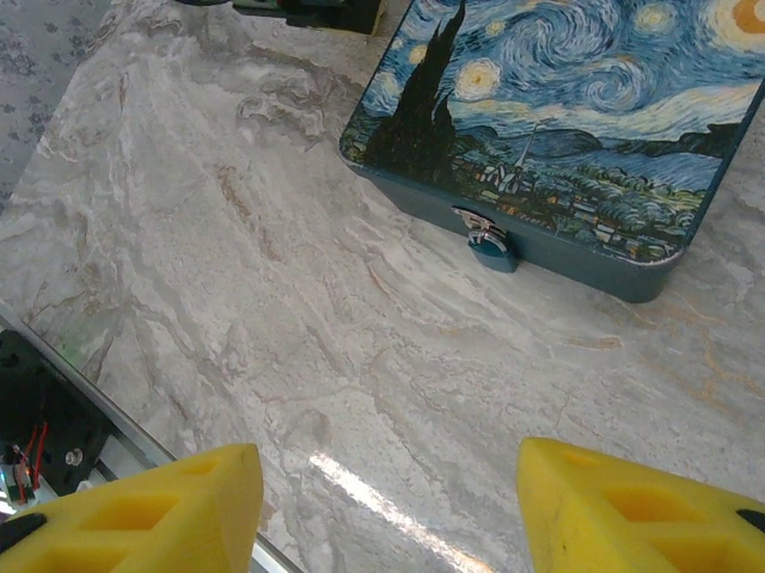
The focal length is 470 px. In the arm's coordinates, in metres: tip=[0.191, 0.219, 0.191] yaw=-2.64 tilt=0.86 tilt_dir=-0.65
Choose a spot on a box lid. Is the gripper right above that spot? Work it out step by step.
Box lid: pixel (591, 119)
Spot straight below the gripper: (532, 448)
Error right in the picture ≈ 0.052 m
Error up in the picture ≈ 0.132 m
Picture right, in the arm's axes = (cos(yaw), sin(yaw)) = (cos(-2.64), sin(-2.64)) = (-0.877, -0.481)
Picture up, in the arm's axes = (-sin(yaw), cos(yaw)) = (0.481, -0.877)
Move = error right · picture right + error up · picture up = 0.052 · (-0.877, -0.481) + 0.132 · (0.481, -0.877) = (0.018, -0.141) m
Target = tip + move = (0.191, 0.219) + (0.018, -0.141) = (0.209, 0.078) m
Length of the move = √(0.018² + (-0.141)²) = 0.142 m
Lined up (within 0.02 m)? 0.142 ≥ 0.02, so no
